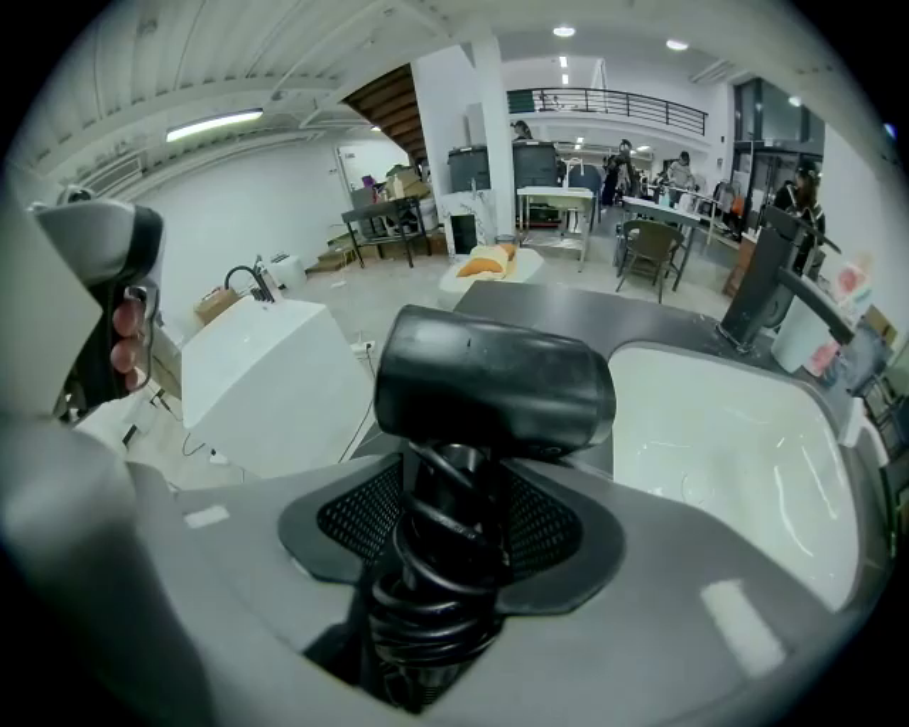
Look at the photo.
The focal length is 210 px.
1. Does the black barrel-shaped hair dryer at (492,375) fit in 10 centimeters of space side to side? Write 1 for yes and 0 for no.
1
